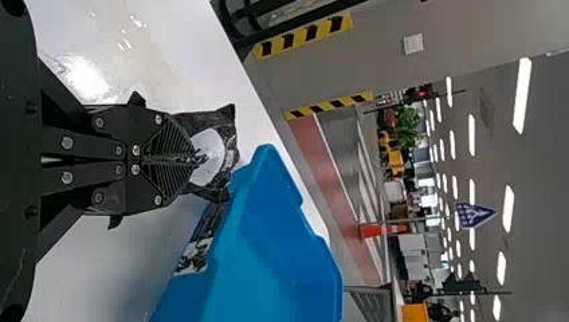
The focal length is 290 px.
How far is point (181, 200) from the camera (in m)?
0.299
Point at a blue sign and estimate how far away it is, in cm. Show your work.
Location: (474, 215)
Opposite edges: (475, 204), (475, 227)
Apparent size = 227 - 204 = 23 px
Real size: about 34.6 cm
Distance from the camera = focal length * real size / apparent size = 290 * 34.6 / 23 = 436.3 cm
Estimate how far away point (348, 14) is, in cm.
203.4
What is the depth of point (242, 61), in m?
2.133
